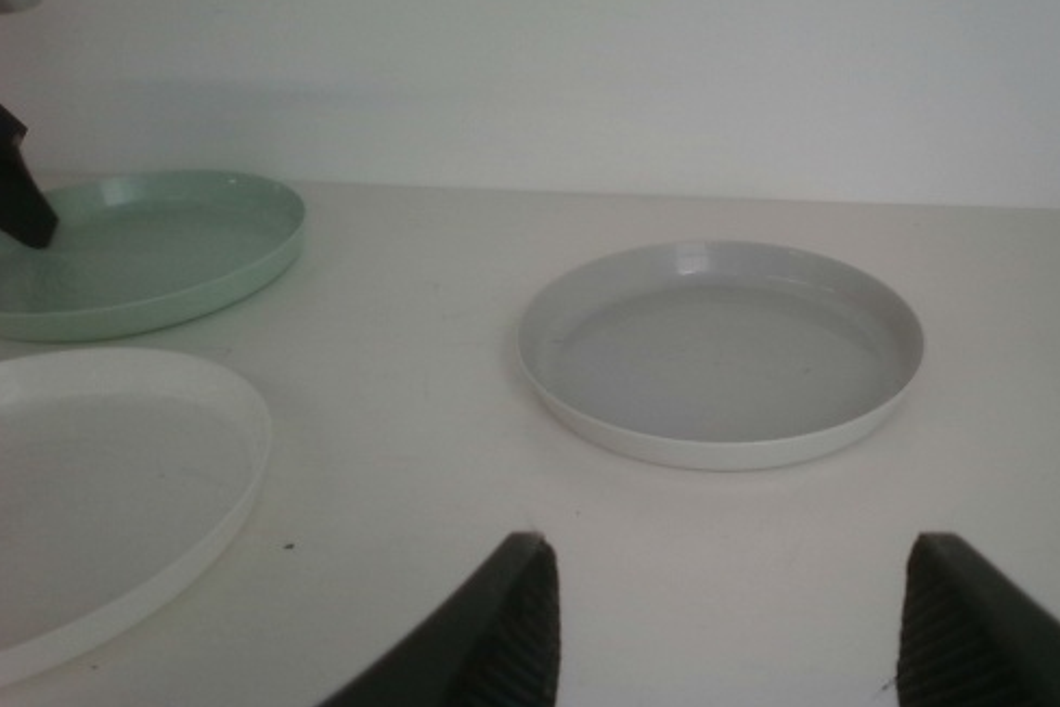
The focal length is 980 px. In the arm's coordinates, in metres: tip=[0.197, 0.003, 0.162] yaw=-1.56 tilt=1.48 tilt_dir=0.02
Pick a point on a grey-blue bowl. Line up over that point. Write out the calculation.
Grey-blue bowl: pixel (725, 352)
Where the gripper would land: below the image
Offset right in the image ~ 0.008 m
Offset up in the image ~ 0.328 m
Image right, in the arm's axes = (cos(yaw), sin(yaw)) = (cos(-1.56), sin(-1.56)) = (0.011, -1.000)
Image up, in the arm's axes = (-sin(yaw), cos(yaw)) = (1.000, 0.011)
Move = offset right * image right + offset up * image up = 0.008 * (0.011, -1.000) + 0.328 * (1.000, 0.011) = (0.328, -0.004) m
Target = tip + move = (0.197, 0.003) + (0.328, -0.004) = (0.525, -0.001) m
Distance to move = sqrt(0.328**2 + (-0.004)**2) = 0.328 m
Lined up before the move (within 0.02 m)? 0.328 >= 0.02, so no
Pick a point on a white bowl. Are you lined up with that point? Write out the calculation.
White bowl: pixel (100, 486)
Where the gripper would land: below the image
Offset right in the image ~ -0.238 m
Offset up in the image ~ 0.223 m
Image right, in the arm's axes = (cos(yaw), sin(yaw)) = (cos(-1.56), sin(-1.56)) = (0.011, -1.000)
Image up, in the arm's axes = (-sin(yaw), cos(yaw)) = (1.000, 0.011)
Move = offset right * image right + offset up * image up = -0.238 * (0.011, -1.000) + 0.223 * (1.000, 0.011) = (0.220, 0.240) m
Target = tip + move = (0.197, 0.003) + (0.220, 0.240) = (0.417, 0.243) m
Distance to move = sqrt(0.220**2 + 0.240**2) = 0.326 m
Lined up (within 0.02 m)? 0.326 >= 0.02, so no
